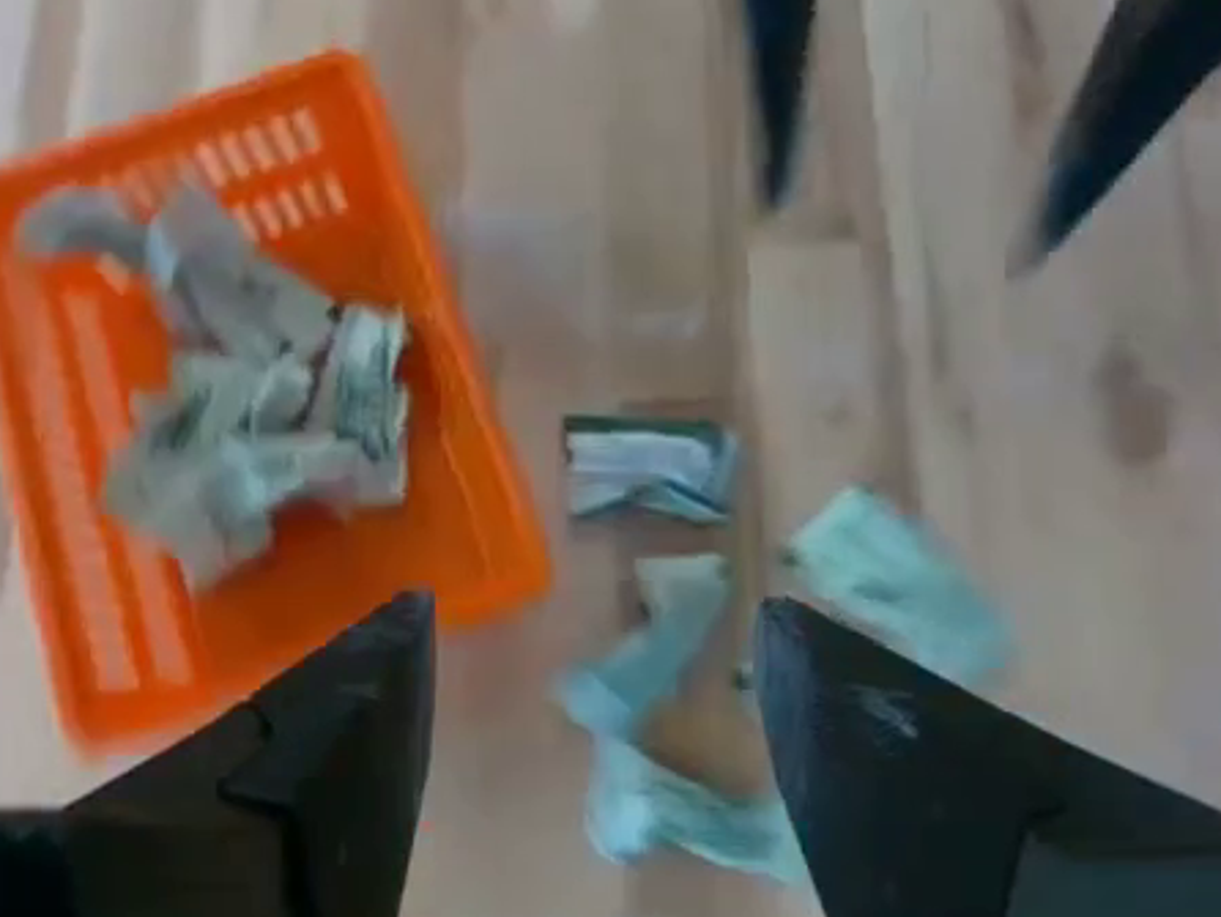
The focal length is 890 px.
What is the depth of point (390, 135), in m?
0.232
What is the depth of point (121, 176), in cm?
23.6
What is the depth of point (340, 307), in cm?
27.1
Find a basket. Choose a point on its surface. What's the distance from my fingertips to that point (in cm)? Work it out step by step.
Where the fingertips would meet: pixel (612, 645), depth ~ 11.0 cm
Basket: pixel (160, 655), depth ~ 22.1 cm
Ahead = object depth - fingertip depth = 22.1 - 11.0 = 11.1 cm
Right of the fingertips ~ -10.3 cm
Down from the fingertips ~ 2.2 cm
Distance = sqrt(ahead**2 + right**2 + down**2) = sqrt(11.1**2 + (-10.3)**2 + 2.2**2) = 15.3 cm
